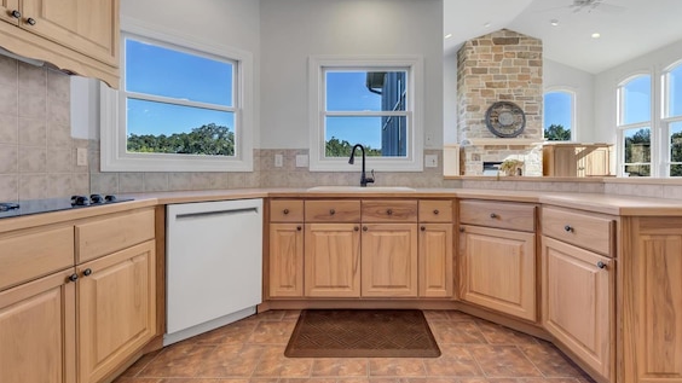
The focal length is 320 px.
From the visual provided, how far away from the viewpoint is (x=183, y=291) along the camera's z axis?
1895mm

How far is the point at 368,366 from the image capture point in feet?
5.44

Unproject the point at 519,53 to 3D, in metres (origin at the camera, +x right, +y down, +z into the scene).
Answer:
(3.79, -2.93, 6.41)

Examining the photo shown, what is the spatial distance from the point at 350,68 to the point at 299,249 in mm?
1648

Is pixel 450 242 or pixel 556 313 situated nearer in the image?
pixel 556 313

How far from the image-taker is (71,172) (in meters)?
1.88

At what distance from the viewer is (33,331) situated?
112cm

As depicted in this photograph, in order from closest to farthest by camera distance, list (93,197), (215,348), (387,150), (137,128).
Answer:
(93,197), (215,348), (137,128), (387,150)

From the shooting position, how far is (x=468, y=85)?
6.40 meters

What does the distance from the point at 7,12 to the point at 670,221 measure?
8.66ft

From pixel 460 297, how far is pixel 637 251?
112 centimetres

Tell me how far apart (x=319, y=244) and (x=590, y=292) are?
5.02 ft

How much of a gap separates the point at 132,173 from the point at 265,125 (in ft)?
3.46

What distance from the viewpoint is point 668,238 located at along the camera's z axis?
1.22 m

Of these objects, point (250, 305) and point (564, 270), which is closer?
point (564, 270)

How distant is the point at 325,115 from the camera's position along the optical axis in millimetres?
2841

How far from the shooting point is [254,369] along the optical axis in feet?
5.48

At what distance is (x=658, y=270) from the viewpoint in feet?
4.03

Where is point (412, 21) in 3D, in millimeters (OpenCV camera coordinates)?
(639, -1502, 2704)

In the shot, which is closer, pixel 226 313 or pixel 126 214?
pixel 126 214

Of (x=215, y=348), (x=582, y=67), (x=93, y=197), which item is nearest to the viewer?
(x=93, y=197)

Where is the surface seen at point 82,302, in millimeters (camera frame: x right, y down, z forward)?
(-1002, 432, 1304)

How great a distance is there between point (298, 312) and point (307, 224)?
649 millimetres
